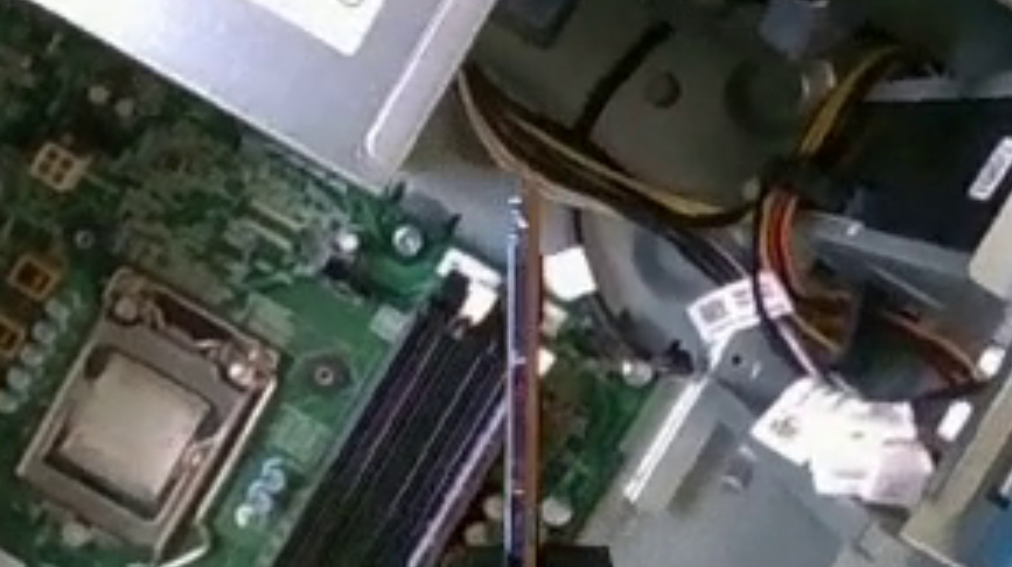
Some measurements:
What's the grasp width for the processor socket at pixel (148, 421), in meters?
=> 0.049 m
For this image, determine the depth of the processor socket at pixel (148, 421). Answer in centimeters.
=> That's 37.8 cm.
